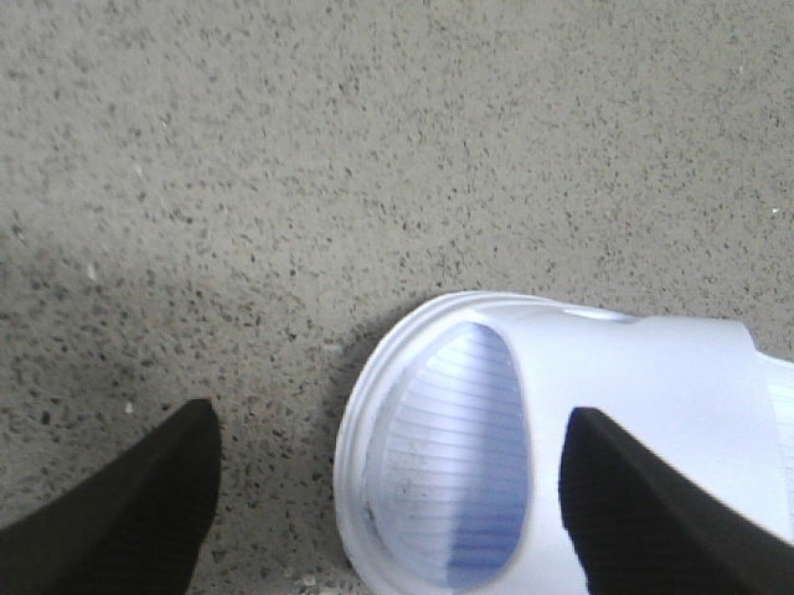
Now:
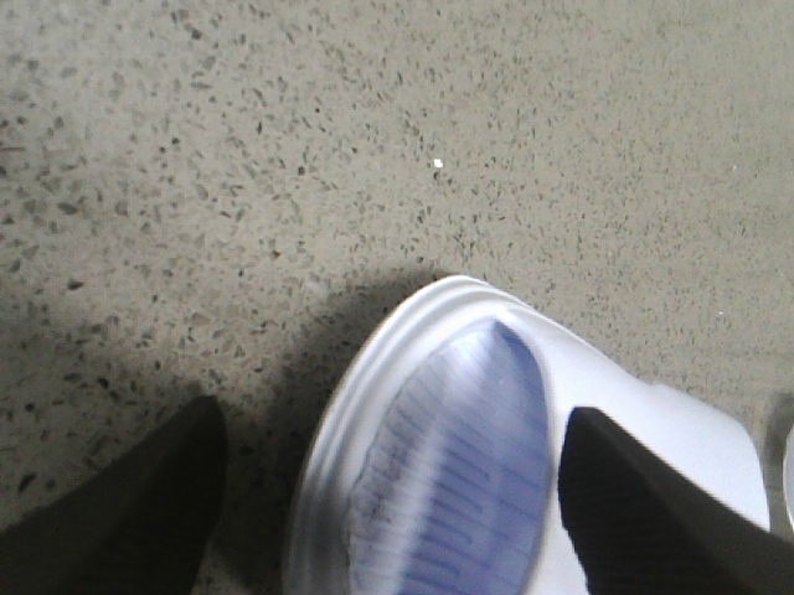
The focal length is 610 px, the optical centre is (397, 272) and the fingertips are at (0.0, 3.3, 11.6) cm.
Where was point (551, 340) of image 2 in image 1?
[519, 321]
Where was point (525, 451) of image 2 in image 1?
[511, 429]
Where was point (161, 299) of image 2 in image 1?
[223, 396]
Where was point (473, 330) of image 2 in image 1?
[453, 336]
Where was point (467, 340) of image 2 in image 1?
[451, 346]
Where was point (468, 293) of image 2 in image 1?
[441, 309]
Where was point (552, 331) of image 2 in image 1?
[526, 311]
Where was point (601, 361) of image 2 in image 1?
[576, 318]
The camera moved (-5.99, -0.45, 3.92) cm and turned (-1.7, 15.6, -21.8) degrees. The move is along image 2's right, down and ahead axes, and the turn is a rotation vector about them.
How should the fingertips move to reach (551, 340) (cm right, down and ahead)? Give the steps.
Match in image 1: (519, 321)
Lens distortion: small
With the camera's turn undone = (519, 321) rotated by (1.7, -15.6, 21.8) degrees = (332, 313)
Shift in x = 332 - 551 = -219 px
Pixels from centre = 332 - 397 = -65 px
Depth = (focal length × move right - pixels from centre × move ahead) / shift = (610 × (-5.99) - (-65) × 3.92) / (-219) = (-3653.9 - (-254.8)) / (-219) = -3399.1 / (-219) = 15.5 cm
Right of the camera = (x - centre x) × depth / focal length = (551 - 397) × 15.5 / 610 = 3.9 cm
Down from the camera = (y - centre y) × depth / focal length = (340 - 272) × 15.5 / 610 = 1.7 cm
From the fingertips = (right, down, depth) - fingertips = (3.9, 1.7, 15.5) - (0.0, 3.3, 11.6) = (3.9, -1.6, 3.9) cm
Is that point where the fingertips would close? no
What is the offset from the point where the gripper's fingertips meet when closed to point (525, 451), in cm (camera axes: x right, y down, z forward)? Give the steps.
Match in image 1: (511, 429)
Lens distortion: small
With the camera's turn undone = (511, 429) rotated by (1.7, -15.6, 21.8) degrees = (285, 410)
Shift in x = 285 - 525 = -240 px
Pixels from centre = 285 - 397 = -112 px
Depth = (focal length × move right - pixels from centre × move ahead) / shift = (610 × (-5.99) - (-112) × 3.92) / (-240) = (-3653.9 - (-439.04)) / (-240) = -3214.86 / (-240) = 13.4 cm
Right of the camera = (x - centre x) × depth / focal length = (525 - 397) × 13.4 / 610 = 2.8 cm
Down from the camera = (y - centre y) × depth / focal length = (451 - 272) × 13.4 / 610 = 3.9 cm
From the fingertips = (right, down, depth) - fingertips = (2.8, 3.9, 13.4) - (0.0, 3.3, 11.6) = (2.8, 0.6, 1.8) cm
Is that point where the fingertips would close? maybe
